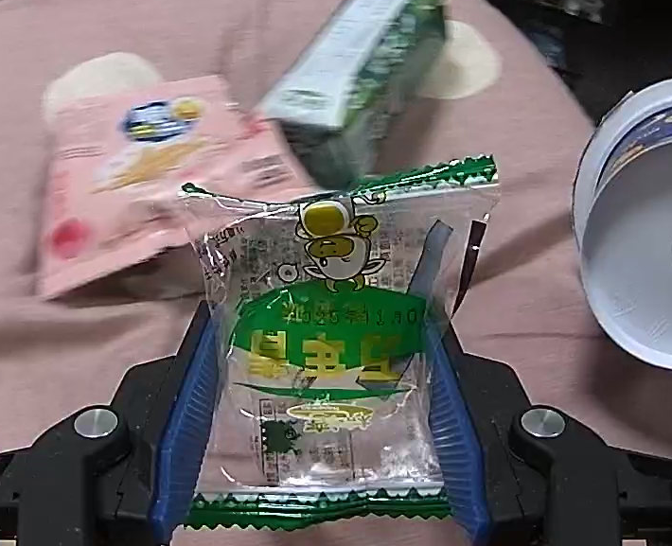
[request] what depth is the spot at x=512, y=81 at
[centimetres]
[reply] 31 centimetres, roughly.
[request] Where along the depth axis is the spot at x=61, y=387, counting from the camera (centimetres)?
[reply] Looks like 18 centimetres.
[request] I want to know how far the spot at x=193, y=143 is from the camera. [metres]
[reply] Approximately 0.24 metres.
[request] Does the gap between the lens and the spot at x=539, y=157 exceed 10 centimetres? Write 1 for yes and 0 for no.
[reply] 1
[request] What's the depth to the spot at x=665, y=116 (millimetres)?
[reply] Estimated at 143 millimetres.
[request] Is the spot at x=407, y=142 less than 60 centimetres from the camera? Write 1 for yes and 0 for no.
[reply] 1
